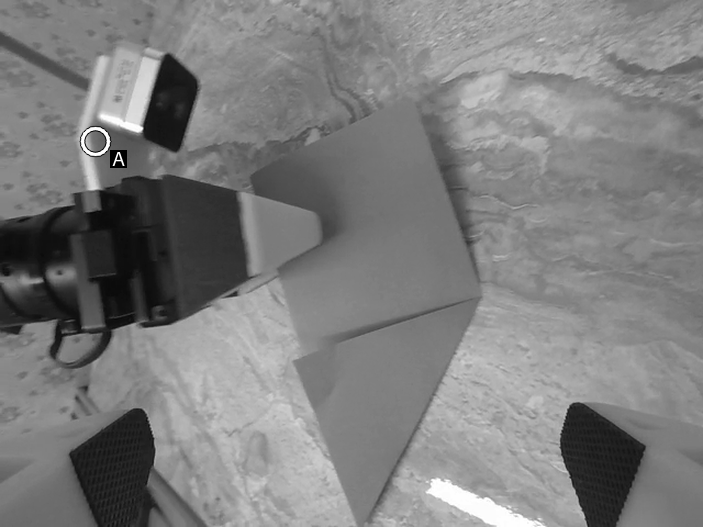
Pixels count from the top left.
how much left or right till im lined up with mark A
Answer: 121 mm left.
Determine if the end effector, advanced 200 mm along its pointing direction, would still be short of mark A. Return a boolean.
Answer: False
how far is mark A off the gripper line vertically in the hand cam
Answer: 39 mm up.
